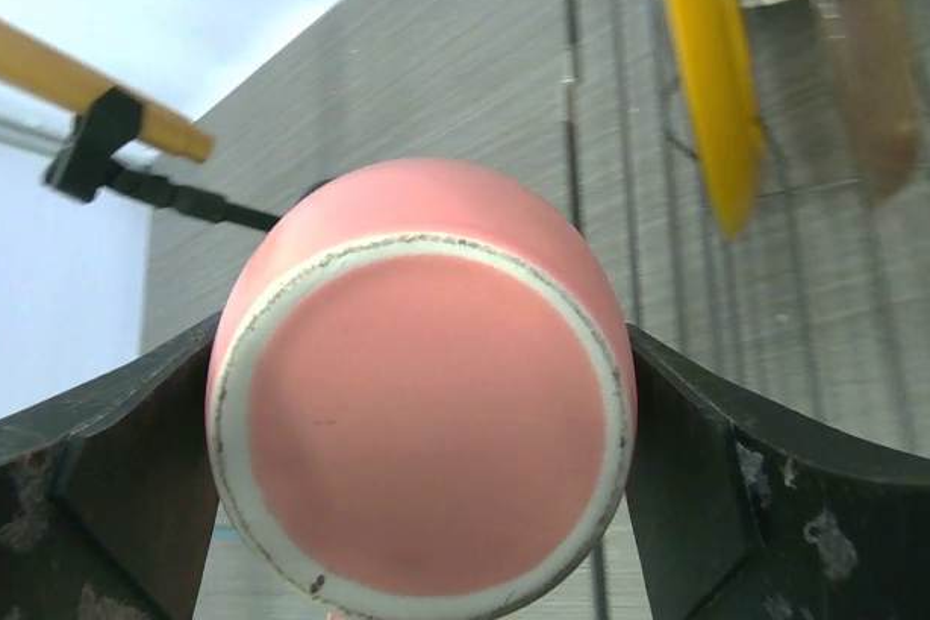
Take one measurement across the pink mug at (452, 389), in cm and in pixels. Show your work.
Actual size ≈ 6.0 cm
Endpoints: (208, 389), (633, 389)
Size in the image = 633 − 208 = 425 px
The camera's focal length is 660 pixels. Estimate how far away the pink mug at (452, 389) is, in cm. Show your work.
Depth = focal length × actual size ÷ size in the image = 660 × 6.0 ÷ 425 = 9.3 cm
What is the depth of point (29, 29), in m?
0.689
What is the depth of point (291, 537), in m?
0.094
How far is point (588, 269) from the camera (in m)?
0.099
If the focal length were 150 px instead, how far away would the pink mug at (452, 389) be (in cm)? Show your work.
Depth = focal length × actual size ÷ size in the image = 150 × 6.0 ÷ 425 = 2.1 cm
